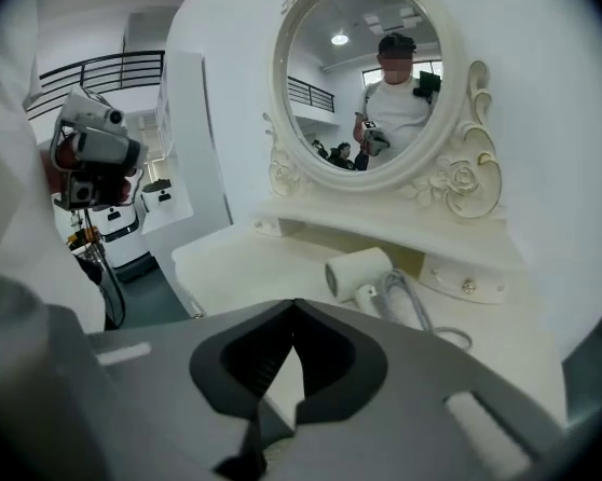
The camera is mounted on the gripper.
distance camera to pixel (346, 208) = 44.0 centimeters
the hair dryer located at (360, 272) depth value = 24.8 centimeters
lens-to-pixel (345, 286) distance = 24.5 centimeters
